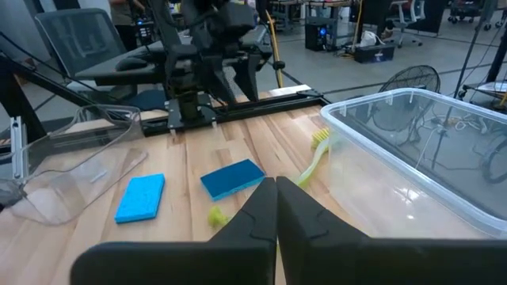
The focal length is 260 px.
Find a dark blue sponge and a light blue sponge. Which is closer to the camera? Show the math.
Dark blue sponge: pixel (240, 175), depth ≈ 47.5 cm
Light blue sponge: pixel (138, 208), depth ≈ 41.4 cm
Depths: 41.4 < 47.5
Closer: light blue sponge
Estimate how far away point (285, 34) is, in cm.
625.3
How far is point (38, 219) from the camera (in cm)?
42.4
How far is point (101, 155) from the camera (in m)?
0.46
